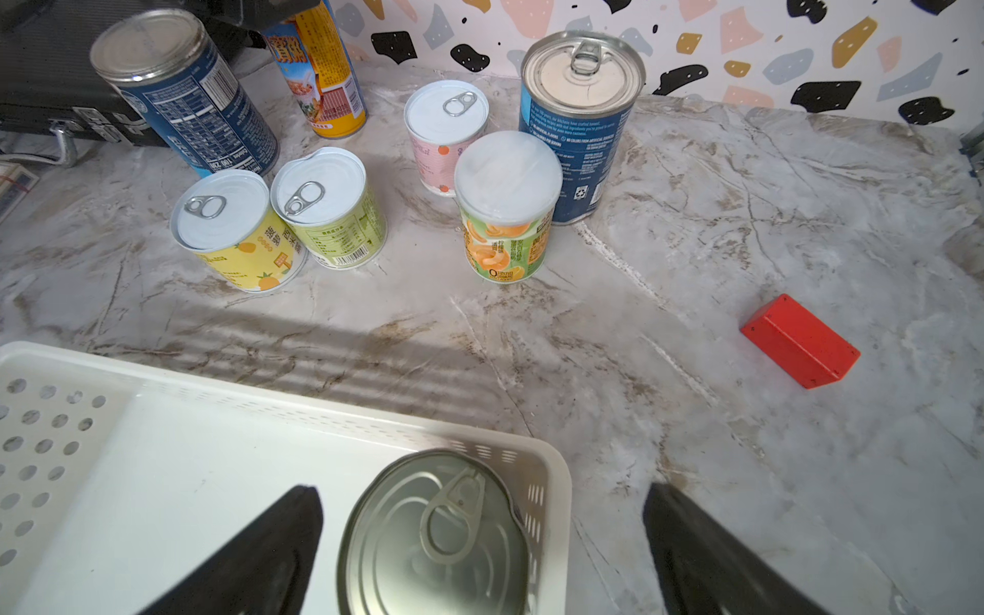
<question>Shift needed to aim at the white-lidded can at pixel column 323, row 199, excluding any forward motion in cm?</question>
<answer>12.8 centimeters to the left, 3.6 centimeters up</answer>
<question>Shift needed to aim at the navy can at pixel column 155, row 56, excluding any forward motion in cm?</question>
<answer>25.9 centimeters to the left, 13.0 centimeters up</answer>
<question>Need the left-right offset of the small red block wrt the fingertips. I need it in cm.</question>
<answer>22.7 centimeters to the right</answer>
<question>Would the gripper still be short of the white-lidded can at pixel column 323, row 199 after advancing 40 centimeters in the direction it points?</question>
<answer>No</answer>
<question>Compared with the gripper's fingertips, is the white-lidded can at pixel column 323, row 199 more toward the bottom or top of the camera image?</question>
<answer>Top</answer>
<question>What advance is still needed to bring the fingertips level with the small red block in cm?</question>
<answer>13.8 centimeters</answer>
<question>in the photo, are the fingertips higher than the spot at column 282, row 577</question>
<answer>Yes</answer>
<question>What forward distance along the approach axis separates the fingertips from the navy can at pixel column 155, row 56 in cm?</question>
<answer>25.6 centimeters</answer>
